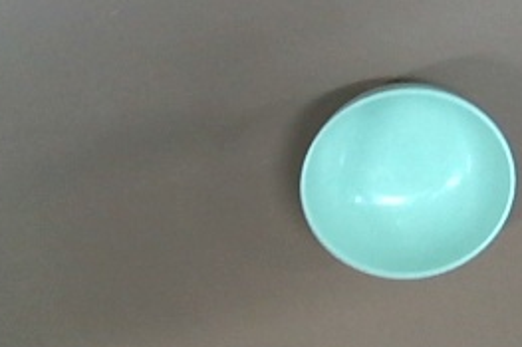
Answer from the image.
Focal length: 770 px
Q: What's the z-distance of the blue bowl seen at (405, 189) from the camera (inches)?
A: 21.3 in
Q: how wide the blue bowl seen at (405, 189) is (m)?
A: 0.137 m
